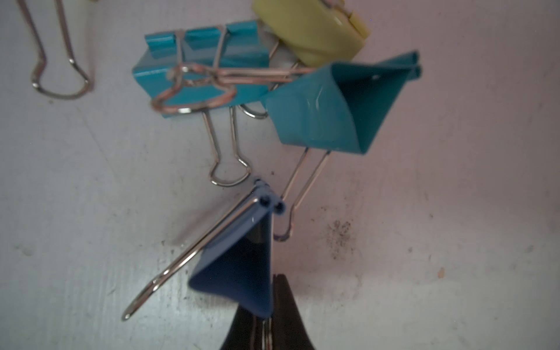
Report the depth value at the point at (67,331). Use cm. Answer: It's about 9.3 centimetres away.
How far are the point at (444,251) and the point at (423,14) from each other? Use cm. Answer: 12.6 centimetres
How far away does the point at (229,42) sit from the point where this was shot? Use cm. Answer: The depth is 8.3 centimetres.
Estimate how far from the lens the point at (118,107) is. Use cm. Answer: The point at (118,107) sits about 8.8 centimetres away.
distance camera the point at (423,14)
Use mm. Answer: 105 millimetres or so.
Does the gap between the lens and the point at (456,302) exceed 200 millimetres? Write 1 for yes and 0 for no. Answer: 0
